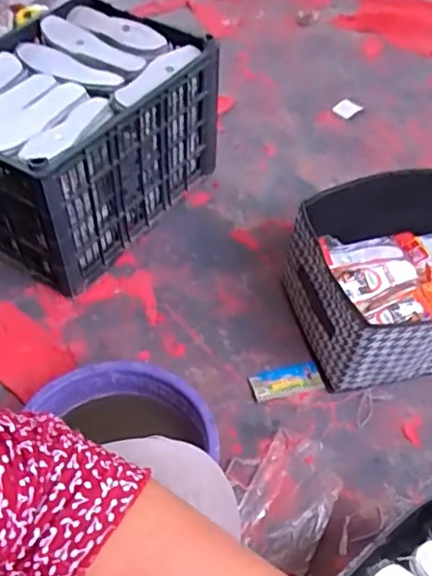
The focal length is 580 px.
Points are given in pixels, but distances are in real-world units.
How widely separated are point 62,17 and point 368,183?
714 mm

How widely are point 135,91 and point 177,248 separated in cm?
29.2

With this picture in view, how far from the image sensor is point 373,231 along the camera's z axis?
1152mm

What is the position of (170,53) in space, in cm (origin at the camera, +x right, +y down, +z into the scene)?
(-8.6, -42.5, 120.1)

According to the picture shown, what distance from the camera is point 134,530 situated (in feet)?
0.959

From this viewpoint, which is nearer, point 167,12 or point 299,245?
point 299,245

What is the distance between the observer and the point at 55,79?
1.174 metres

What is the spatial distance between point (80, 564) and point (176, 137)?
1049mm

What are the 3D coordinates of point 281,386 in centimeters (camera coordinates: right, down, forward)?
(11.2, 17.0, 98.6)

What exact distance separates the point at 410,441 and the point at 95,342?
57.5cm

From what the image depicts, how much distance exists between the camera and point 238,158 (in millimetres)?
1447

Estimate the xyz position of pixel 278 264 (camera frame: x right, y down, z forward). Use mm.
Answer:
(123, -40, 1186)

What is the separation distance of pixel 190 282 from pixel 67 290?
0.238 m

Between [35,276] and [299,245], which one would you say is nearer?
[299,245]

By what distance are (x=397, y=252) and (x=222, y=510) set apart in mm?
849

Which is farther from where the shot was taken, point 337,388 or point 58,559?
point 337,388

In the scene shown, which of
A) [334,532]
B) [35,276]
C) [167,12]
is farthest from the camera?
[167,12]

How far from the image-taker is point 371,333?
85.4 centimetres

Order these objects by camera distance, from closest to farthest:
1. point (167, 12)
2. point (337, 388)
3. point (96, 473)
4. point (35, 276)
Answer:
point (96, 473) < point (337, 388) < point (35, 276) < point (167, 12)

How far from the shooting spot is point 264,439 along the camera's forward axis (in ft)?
3.073

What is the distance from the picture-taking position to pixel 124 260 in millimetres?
1206

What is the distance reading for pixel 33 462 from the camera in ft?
0.980

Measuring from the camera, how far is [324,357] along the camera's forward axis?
99.1 cm
